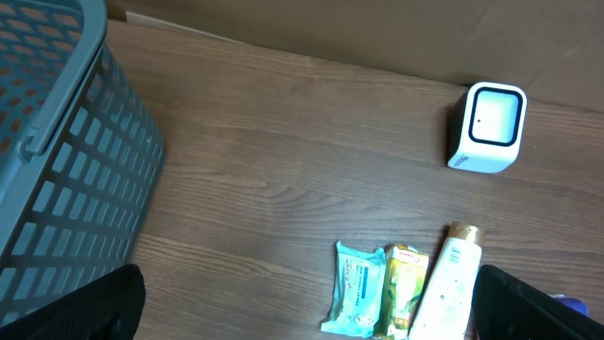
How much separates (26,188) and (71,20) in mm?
218

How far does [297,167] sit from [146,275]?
11.24 inches

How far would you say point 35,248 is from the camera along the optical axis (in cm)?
25.8

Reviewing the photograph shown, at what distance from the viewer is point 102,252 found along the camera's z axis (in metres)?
0.372

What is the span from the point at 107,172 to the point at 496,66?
59.1cm

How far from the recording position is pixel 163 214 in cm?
49.8

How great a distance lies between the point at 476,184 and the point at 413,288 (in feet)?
0.701

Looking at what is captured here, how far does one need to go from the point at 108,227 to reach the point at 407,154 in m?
0.451

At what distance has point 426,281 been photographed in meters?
0.461

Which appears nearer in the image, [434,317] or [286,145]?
[434,317]

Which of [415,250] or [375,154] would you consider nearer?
[415,250]

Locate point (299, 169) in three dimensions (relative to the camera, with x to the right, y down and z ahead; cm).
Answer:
(-0.4, -0.1, 52.3)

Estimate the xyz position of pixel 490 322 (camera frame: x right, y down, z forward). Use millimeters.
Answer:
(48, 39, 79)

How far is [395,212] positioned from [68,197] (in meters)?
0.425

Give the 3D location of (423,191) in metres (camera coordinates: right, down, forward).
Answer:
(0.198, 0.036, 0.512)

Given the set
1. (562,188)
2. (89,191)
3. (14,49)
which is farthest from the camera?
(562,188)

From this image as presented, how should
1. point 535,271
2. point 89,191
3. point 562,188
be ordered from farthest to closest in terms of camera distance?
point 562,188 > point 535,271 > point 89,191

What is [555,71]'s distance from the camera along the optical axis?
498 millimetres

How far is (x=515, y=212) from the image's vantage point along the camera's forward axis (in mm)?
502

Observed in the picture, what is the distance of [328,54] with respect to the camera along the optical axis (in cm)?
58.6

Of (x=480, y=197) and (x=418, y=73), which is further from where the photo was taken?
(x=418, y=73)

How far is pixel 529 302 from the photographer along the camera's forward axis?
0.220 ft

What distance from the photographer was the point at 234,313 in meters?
0.454
